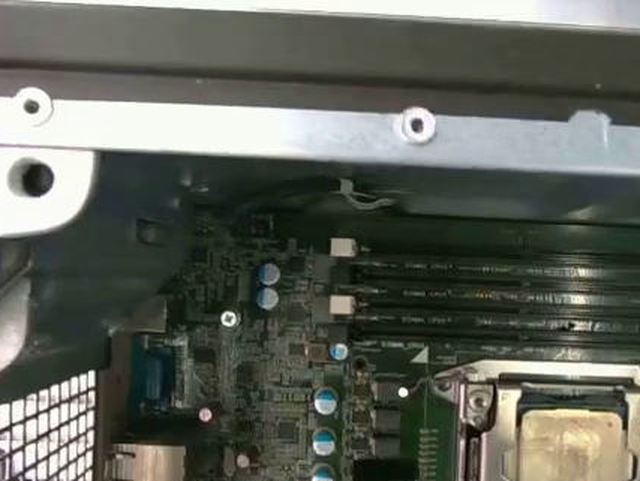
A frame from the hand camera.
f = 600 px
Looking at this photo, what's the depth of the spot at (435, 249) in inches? Around 8.8 in.
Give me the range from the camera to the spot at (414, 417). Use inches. Around 8.7 in.
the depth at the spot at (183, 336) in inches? Around 8.8 in.
